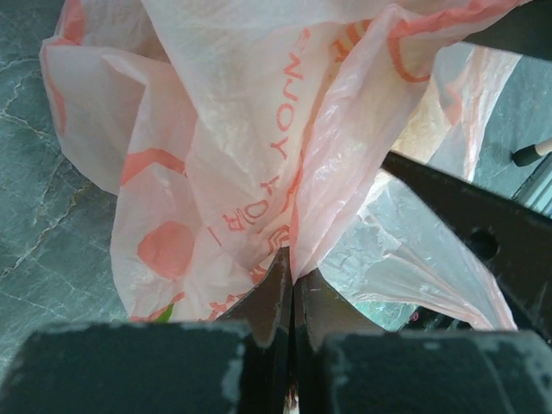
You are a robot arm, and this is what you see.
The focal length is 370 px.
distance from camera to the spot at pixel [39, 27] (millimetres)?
147 millimetres.
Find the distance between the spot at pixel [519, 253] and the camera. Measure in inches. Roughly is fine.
3 inches.
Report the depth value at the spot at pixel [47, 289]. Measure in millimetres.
163 millimetres.
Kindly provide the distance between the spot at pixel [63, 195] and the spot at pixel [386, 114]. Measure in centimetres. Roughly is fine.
13 centimetres.
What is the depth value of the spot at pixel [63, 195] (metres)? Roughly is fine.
0.16 metres.
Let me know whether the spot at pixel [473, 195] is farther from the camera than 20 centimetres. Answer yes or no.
No.
